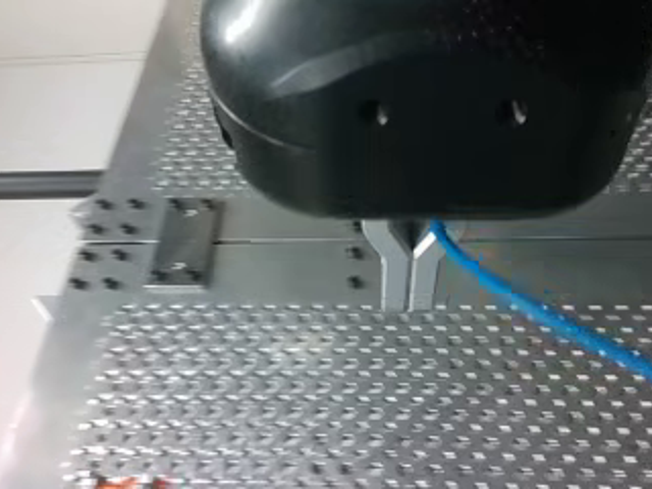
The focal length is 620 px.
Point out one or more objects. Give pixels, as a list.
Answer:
- cable [598,345]

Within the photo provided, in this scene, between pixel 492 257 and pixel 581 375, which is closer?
pixel 581 375

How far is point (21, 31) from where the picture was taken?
6.038 ft

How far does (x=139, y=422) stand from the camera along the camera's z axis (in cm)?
46.5

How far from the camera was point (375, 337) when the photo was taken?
48.3cm

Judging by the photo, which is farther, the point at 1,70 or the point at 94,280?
the point at 1,70

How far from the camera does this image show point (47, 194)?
2.246ft

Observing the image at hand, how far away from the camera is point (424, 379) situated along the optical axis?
0.46 metres

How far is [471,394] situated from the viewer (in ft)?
1.46

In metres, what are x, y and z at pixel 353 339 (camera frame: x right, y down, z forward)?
(0.022, 0.075, 0.486)

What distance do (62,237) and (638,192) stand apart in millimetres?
1311

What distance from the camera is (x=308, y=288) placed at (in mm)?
519

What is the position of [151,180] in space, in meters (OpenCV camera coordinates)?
(-0.169, -0.062, 0.619)

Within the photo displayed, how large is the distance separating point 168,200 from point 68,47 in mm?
1511

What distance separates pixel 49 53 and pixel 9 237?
666 millimetres

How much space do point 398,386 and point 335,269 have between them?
0.389 ft

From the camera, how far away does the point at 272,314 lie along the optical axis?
50.7 centimetres

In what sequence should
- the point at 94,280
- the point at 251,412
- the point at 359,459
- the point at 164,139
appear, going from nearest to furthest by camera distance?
the point at 359,459, the point at 251,412, the point at 94,280, the point at 164,139
